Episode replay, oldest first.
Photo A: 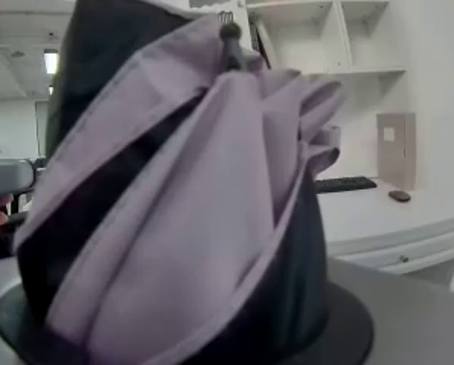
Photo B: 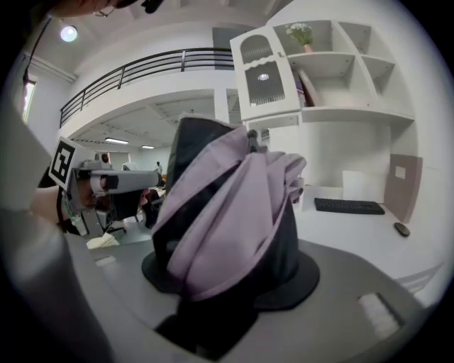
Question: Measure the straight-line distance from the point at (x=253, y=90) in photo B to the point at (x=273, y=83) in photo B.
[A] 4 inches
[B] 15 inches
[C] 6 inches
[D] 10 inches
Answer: A

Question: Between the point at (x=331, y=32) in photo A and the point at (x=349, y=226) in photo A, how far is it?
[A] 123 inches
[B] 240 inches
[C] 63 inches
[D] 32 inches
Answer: D

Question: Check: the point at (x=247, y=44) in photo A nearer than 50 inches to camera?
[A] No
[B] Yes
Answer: B

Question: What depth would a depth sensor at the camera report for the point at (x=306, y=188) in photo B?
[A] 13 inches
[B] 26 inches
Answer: B

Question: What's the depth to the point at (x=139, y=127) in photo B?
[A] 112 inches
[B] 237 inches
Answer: A

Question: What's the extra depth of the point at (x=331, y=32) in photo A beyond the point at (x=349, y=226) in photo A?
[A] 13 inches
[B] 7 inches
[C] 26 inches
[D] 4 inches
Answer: B

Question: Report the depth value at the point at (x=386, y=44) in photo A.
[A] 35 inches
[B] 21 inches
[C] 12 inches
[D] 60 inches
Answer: A

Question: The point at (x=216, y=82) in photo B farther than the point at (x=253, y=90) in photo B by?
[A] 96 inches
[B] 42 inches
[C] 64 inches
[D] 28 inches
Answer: B

